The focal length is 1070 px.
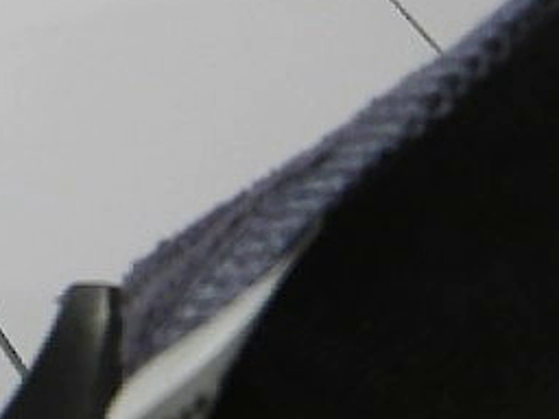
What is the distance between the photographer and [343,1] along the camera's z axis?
820mm

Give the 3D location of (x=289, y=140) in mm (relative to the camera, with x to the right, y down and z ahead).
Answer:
(7, -50, 797)

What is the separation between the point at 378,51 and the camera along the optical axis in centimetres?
81.5

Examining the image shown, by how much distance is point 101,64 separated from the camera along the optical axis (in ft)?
2.615

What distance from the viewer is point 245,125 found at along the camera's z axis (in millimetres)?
797

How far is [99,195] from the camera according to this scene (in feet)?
2.552

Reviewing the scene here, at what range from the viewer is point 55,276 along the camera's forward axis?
0.765 metres

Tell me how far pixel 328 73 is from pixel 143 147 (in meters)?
0.149

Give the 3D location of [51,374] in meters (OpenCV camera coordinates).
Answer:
(-0.020, 0.015, 0.095)

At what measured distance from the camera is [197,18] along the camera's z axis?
0.810 meters

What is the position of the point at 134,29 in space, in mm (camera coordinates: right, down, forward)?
(-109, -136, 805)

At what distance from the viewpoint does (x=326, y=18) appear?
0.817 meters

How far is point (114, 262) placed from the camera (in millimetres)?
770
